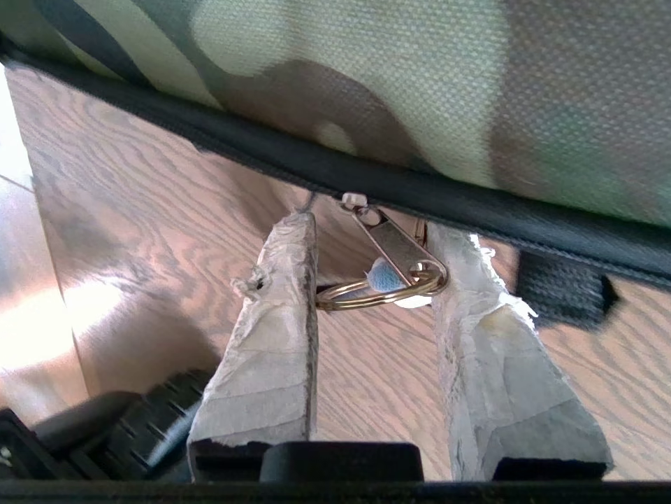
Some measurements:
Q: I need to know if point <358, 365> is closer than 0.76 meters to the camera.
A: yes
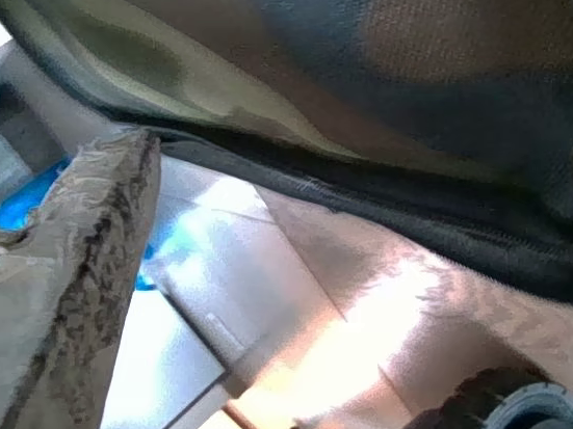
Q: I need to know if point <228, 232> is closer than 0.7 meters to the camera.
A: no
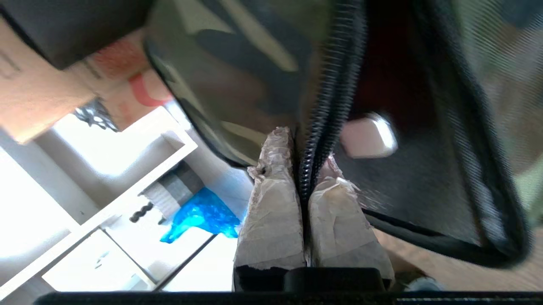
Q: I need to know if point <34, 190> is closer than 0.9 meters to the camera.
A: yes
